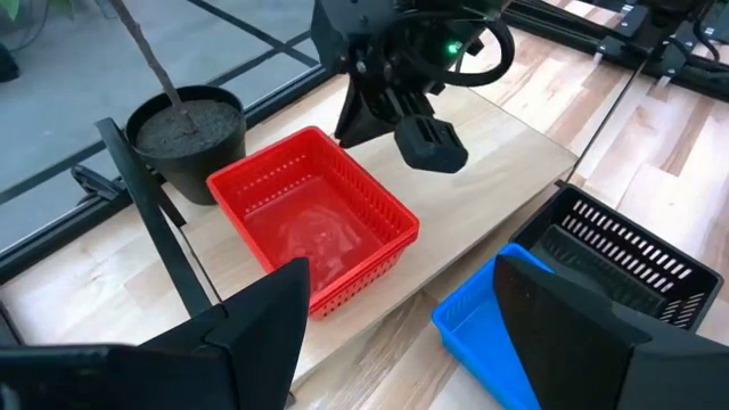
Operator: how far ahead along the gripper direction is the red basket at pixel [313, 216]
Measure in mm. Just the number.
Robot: 238
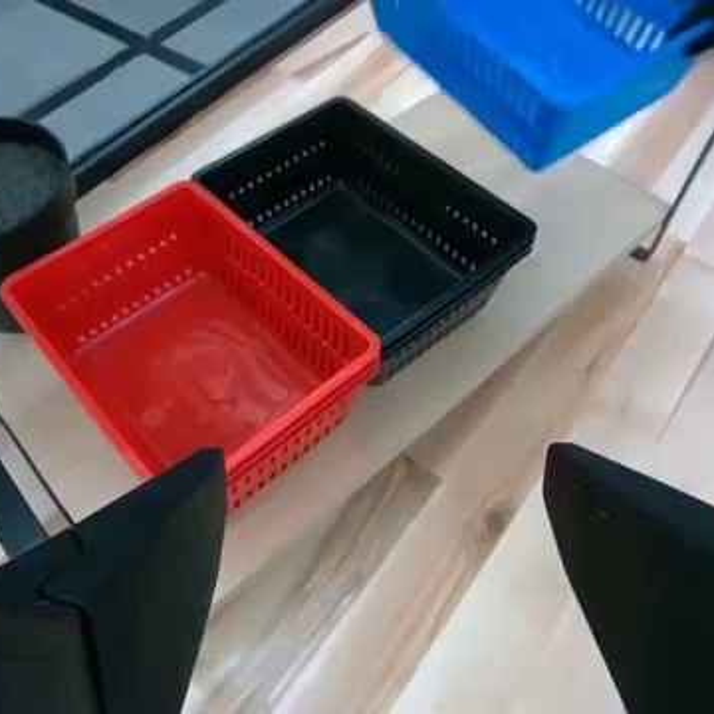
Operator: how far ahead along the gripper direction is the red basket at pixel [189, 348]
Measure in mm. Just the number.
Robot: 238
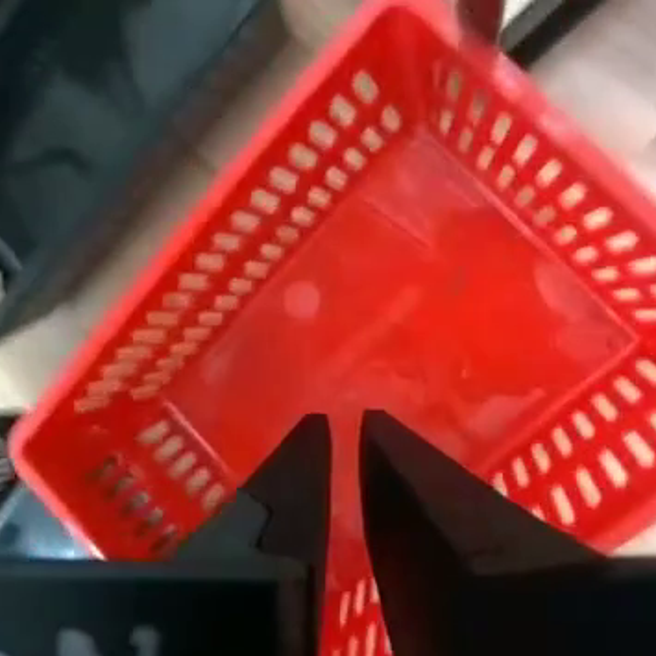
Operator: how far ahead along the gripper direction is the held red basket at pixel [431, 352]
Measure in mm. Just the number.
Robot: 74
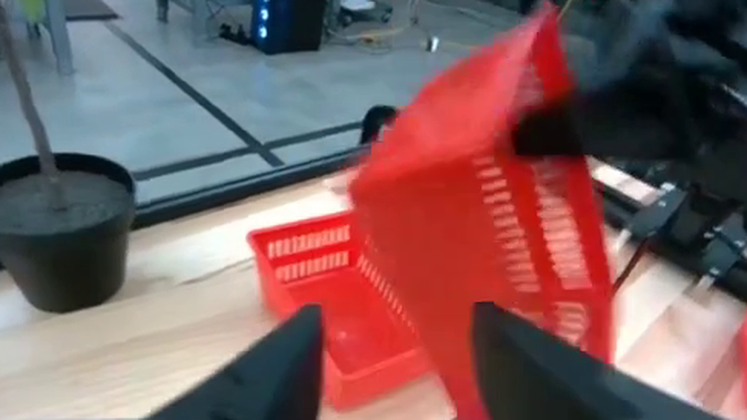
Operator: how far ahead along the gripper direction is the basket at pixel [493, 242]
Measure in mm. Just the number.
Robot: 33
